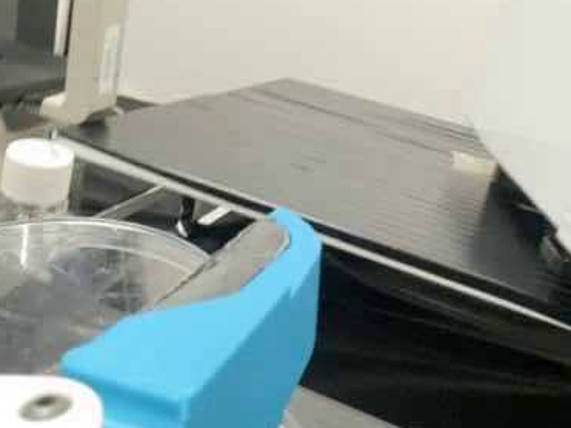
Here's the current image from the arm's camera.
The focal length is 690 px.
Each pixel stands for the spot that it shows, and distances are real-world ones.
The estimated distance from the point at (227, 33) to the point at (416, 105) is 13.0 in.
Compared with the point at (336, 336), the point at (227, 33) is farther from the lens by 16.9 in.
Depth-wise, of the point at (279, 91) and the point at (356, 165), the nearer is the point at (356, 165).
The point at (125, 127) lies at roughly 21.7 in from the camera.
